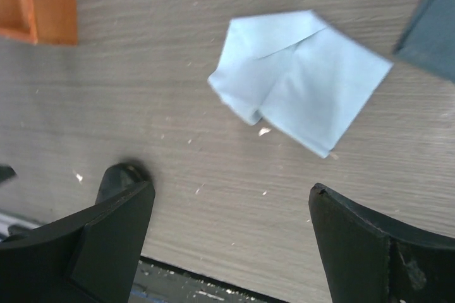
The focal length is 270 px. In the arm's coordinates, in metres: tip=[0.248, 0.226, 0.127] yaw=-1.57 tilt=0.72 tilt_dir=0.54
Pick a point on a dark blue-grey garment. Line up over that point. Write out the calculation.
Dark blue-grey garment: at (452, 41)
Spot straight below the gripper: (281, 143)
Offset right in the picture ≈ 0.114 m
Offset up in the picture ≈ 0.083 m
Picture right, in the arm's axes = (cos(yaw), sin(yaw)) = (cos(-1.57), sin(-1.57)) = (0.001, -1.000)
Picture up, in the arm's axes = (-sin(yaw), cos(yaw)) = (1.000, 0.001)
Move = offset right * picture right + offset up * picture up = 0.114 * (0.001, -1.000) + 0.083 * (1.000, 0.001) = (0.083, -0.114) m
Target = tip + move = (0.248, 0.226) + (0.083, -0.114) = (0.331, 0.112) m
Length of the move = sqrt(0.083^2 + (-0.114)^2) = 0.141 m
Lined up already (within 0.02 m)? 0.141 >= 0.02, so no
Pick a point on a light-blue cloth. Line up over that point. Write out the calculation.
Light-blue cloth: at (296, 77)
Spot straight below the gripper: (281, 143)
Offset right in the picture ≈ 0.011 m
Offset up in the picture ≈ 0.059 m
Picture right, in the arm's axes = (cos(yaw), sin(yaw)) = (cos(-1.57), sin(-1.57)) = (0.001, -1.000)
Picture up, in the arm's axes = (-sin(yaw), cos(yaw)) = (1.000, 0.001)
Move = offset right * picture right + offset up * picture up = 0.011 * (0.001, -1.000) + 0.059 * (1.000, 0.001) = (0.059, -0.011) m
Target = tip + move = (0.248, 0.226) + (0.059, -0.011) = (0.307, 0.215) m
Length of the move = sqrt(0.059^2 + (-0.011)^2) = 0.060 m
Lined up already (within 0.02 m)? 0.060 >= 0.02, so no
